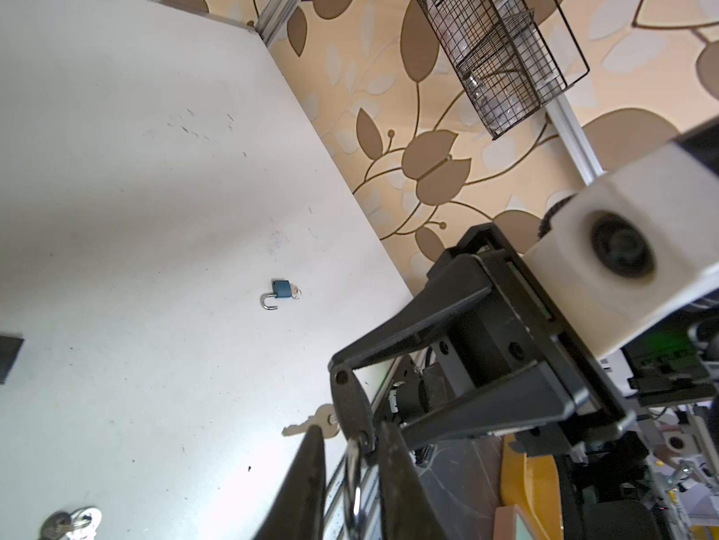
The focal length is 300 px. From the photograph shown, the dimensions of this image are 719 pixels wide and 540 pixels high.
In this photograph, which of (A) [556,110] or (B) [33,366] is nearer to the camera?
(B) [33,366]

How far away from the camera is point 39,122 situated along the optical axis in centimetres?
30.3

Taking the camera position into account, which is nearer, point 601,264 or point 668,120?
point 601,264

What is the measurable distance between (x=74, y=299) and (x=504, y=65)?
0.67 metres

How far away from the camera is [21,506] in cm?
21.0

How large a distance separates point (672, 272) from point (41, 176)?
0.45 metres

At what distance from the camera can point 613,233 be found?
0.09 metres

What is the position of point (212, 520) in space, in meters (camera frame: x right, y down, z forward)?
(-0.142, 0.226, 0.287)

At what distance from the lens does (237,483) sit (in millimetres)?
314

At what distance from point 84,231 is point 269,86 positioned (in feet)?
1.55

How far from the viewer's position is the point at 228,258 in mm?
406

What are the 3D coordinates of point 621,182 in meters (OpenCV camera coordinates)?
(0.071, -0.022, 0.083)

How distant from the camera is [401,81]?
643 millimetres

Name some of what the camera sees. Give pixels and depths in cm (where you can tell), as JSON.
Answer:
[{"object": "silver key", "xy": [318, 419]}, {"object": "blue padlock", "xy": [281, 291], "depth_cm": 43.8}]

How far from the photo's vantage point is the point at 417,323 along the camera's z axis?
0.429ft

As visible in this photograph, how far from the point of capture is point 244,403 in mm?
349

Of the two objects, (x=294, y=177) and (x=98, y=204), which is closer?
(x=98, y=204)

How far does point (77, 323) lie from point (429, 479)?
21.44 inches
